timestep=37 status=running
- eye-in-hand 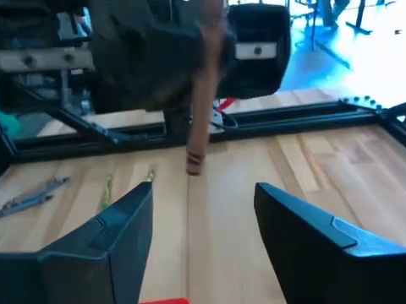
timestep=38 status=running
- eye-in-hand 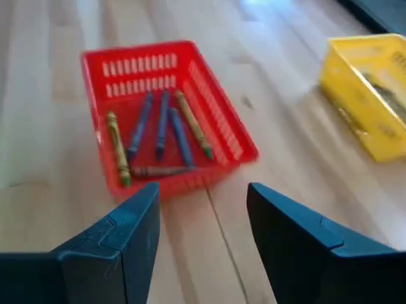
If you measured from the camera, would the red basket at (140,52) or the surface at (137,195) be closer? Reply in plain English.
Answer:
The surface at (137,195) is closer.
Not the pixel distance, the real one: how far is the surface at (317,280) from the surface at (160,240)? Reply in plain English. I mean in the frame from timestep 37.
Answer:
My estimate is 30.6 centimetres.
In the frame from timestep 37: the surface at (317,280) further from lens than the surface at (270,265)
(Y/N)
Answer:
N.
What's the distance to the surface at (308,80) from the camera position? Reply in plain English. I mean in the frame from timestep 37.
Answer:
Roughly 272.8 centimetres from the viewpoint.
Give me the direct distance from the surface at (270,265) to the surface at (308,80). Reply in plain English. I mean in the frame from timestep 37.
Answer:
Best guess: 272.0 centimetres.
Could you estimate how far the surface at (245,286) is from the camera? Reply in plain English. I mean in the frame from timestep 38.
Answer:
Somewhere near 21.0 centimetres.
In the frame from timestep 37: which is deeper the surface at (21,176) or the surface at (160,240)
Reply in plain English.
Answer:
The surface at (21,176).
